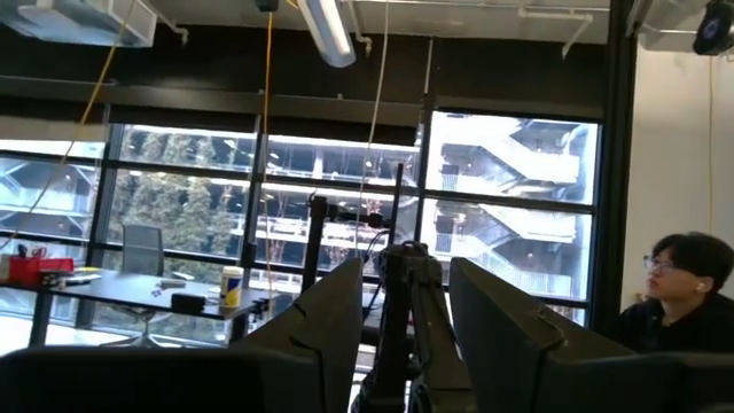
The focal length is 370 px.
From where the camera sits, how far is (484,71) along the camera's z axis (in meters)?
3.23

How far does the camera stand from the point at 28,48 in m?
3.59

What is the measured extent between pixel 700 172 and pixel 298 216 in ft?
10.64

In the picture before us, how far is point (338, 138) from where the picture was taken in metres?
3.41

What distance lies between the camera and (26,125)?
3.62 metres

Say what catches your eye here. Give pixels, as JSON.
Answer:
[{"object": "person", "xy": [677, 291]}]

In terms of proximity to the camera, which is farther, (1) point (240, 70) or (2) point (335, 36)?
(1) point (240, 70)

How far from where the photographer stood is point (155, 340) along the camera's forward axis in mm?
3169

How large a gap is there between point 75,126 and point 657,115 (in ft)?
16.90

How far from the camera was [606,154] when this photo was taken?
63.5 cm

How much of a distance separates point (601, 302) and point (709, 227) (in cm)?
308.4

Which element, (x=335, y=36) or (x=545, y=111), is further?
(x=545, y=111)

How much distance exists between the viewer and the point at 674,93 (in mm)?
2832

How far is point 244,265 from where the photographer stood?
337.8cm

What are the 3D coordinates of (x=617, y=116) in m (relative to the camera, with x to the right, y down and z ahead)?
(0.427, -0.162, 0.636)

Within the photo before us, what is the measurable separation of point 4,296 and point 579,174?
5198 millimetres

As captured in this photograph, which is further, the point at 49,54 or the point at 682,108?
the point at 49,54

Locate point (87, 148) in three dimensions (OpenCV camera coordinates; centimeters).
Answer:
(-275.5, -60.1, 357.8)
